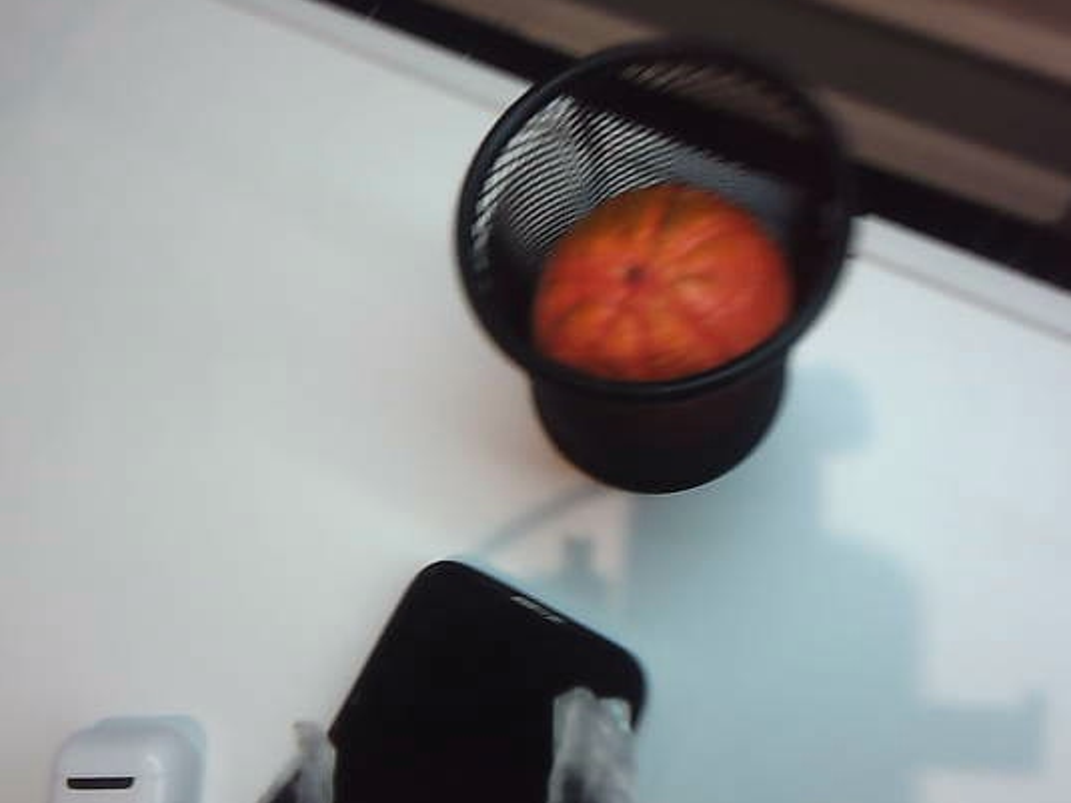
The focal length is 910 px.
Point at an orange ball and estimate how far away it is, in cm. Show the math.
Pixel: (663, 283)
Opposite edges: (533, 316), (781, 254)
Span in pixels = sqrt((781 - 533)^2 + (316 - 254)^2) = 256 px
Actual span ≈ 6.1 cm
Depth = focal length * actual span / span in pixels = 910 * 6.1 / 256 = 21.7 cm
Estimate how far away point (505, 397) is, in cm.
30.3
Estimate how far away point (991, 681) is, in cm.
25.2
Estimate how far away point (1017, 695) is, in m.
0.250
